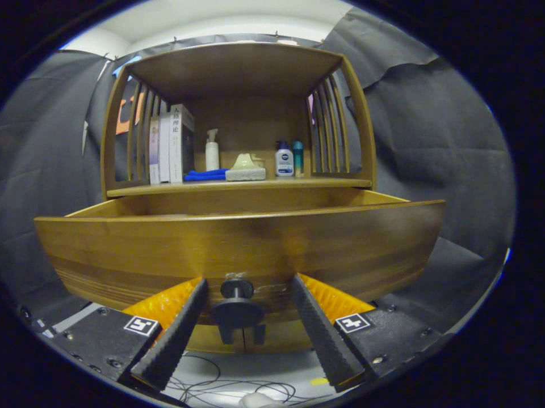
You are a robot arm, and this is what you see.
which one closer to camera, the surface at (240, 225) or the surface at (373, 198)?
Answer: The surface at (240, 225) is nearer.
Could you estimate how far the surface at (238, 140) is from the camera, in cm?
Answer: 61 centimeters.
Estimate the real-world distance between the surface at (135, 114) and the surface at (240, 225). Answer in cm.
Answer: It's about 48 centimeters.
Say how far the surface at (296, 119) is from the surface at (237, 178). Answer in cm.
Answer: Approximately 47 centimeters.
Distance of the surface at (135, 114) from the lens, in cm?
Answer: 32 centimeters, roughly.
Which is at less depth: the surface at (296, 119) or the surface at (330, 157)?
Answer: The surface at (330, 157) is nearer.
I'd like to know the distance between the surface at (238, 140) and the surface at (373, 198). Answer in cm.
Answer: Straight line: 50 centimeters.
